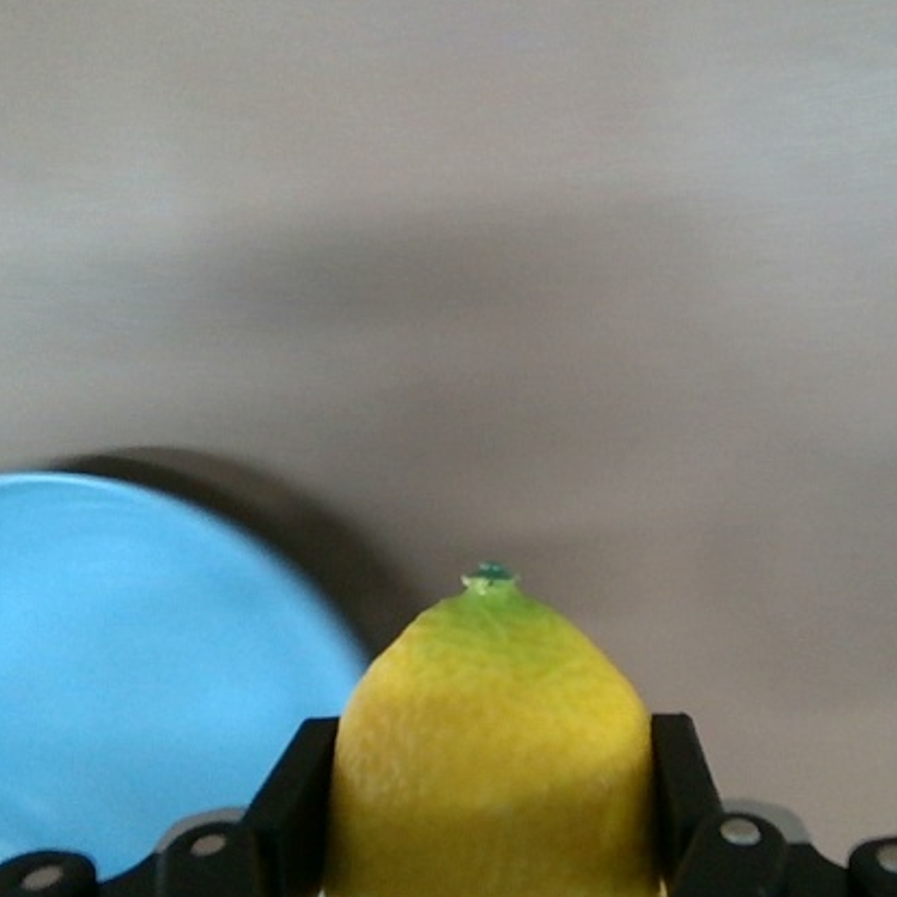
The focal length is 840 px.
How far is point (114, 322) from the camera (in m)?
0.27
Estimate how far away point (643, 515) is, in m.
0.27
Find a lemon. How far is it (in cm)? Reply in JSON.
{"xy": [491, 785], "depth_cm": 11.8}
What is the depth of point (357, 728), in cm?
13.1
